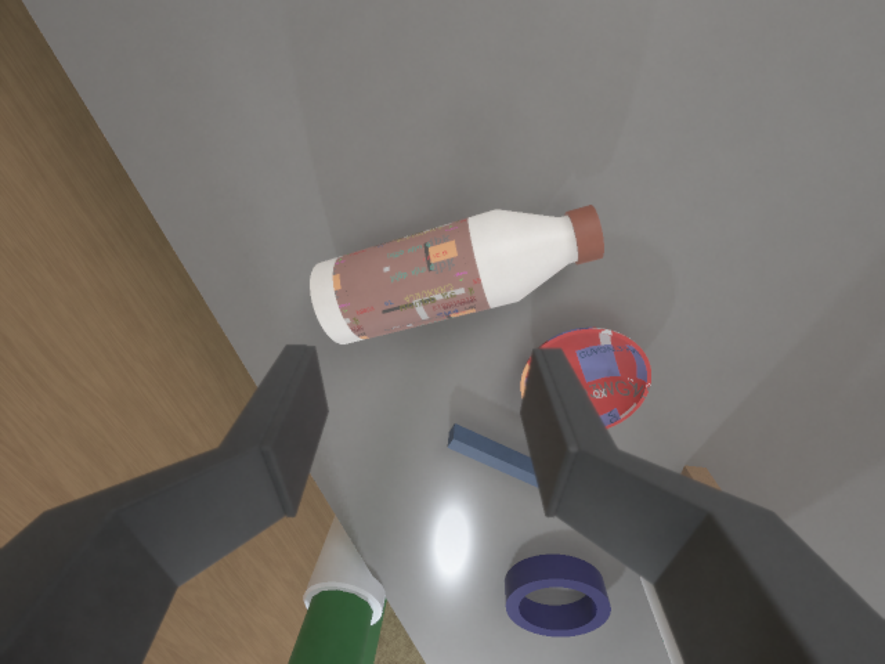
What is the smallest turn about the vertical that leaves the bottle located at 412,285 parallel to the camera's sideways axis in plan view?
17°.
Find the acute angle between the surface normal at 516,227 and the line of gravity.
55°.
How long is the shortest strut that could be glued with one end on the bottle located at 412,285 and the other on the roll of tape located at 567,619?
0.287 m.
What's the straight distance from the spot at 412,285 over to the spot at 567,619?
0.410 m.
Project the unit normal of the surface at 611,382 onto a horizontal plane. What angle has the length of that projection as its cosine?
61°.
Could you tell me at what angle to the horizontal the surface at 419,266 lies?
32°.
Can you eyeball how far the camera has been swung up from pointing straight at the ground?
27°.
